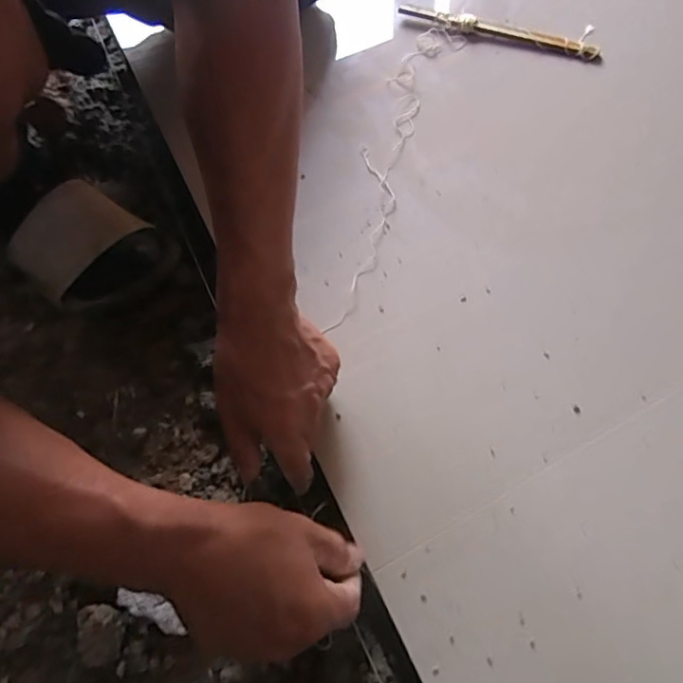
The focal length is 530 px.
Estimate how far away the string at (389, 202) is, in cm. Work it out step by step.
Endpoints: (437, 29), (322, 330)
Actual size ~ 31.6 cm
Apparent size = sqrt((437 - 322)**2 + (330 - 29)**2) = 322 px
Distance = focal length * actual size / apparent size = 530 * 31.6 / 322 = 52.0 cm
